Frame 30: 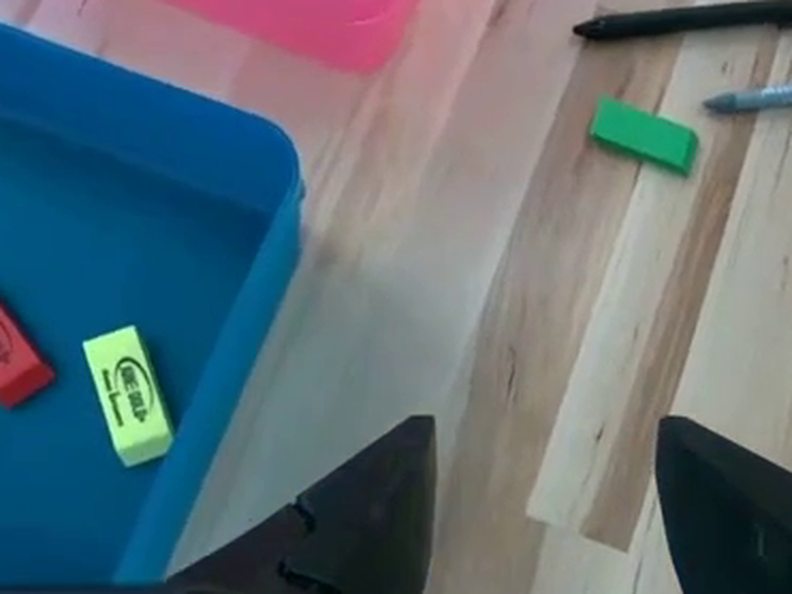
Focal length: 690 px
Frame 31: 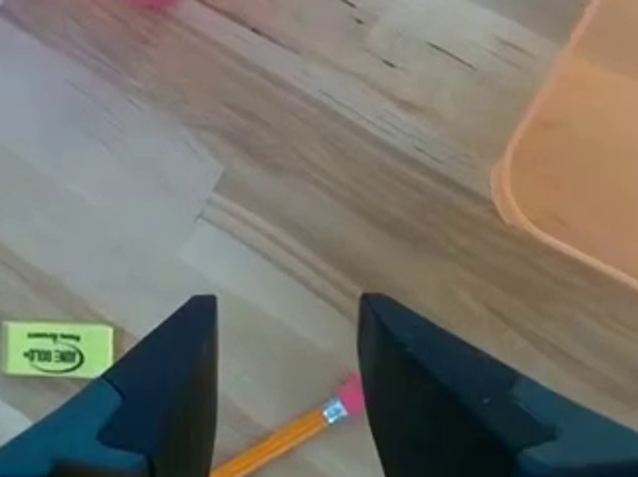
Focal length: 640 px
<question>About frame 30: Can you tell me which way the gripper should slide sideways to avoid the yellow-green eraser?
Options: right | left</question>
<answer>right</answer>
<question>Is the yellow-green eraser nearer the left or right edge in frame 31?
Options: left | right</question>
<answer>left</answer>
